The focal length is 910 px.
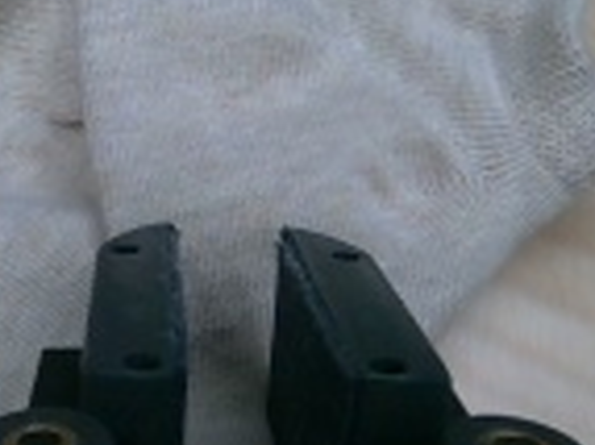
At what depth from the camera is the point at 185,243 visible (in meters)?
0.099

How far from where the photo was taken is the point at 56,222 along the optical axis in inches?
3.80

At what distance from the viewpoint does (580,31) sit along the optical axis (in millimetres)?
127

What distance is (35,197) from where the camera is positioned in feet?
0.324

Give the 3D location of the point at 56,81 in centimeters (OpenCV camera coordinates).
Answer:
(-2.9, -1.7, 10.7)

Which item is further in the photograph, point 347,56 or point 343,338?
point 347,56

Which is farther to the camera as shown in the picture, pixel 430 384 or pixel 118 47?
pixel 118 47

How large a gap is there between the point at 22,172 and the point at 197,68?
2.4cm

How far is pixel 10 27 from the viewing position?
0.356 feet

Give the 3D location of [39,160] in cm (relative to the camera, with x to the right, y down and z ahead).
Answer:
(-3.0, -0.7, 10.2)

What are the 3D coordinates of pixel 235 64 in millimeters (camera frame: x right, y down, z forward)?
(-8, -19, 110)

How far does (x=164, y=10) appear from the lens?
11.0 centimetres

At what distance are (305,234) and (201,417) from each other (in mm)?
22

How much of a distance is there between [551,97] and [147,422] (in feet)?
0.243

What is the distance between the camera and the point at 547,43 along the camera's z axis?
12.5cm

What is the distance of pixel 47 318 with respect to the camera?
0.092 meters

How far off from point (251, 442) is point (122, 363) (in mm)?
27

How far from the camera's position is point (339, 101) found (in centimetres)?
11.2
